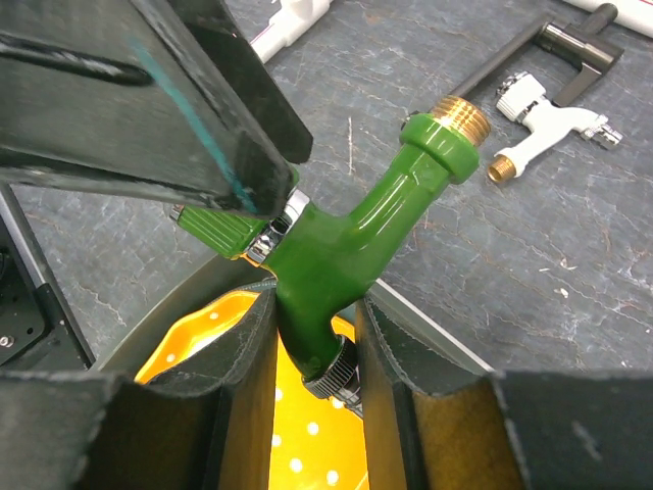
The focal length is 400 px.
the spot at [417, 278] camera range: 34.2 cm.
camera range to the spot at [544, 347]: 30.9 cm.
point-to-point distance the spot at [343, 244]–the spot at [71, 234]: 38.6 cm.
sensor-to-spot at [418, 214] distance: 13.2 cm.
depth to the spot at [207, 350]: 9.3 cm.
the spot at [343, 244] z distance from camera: 12.8 cm.
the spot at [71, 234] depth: 40.7 cm.
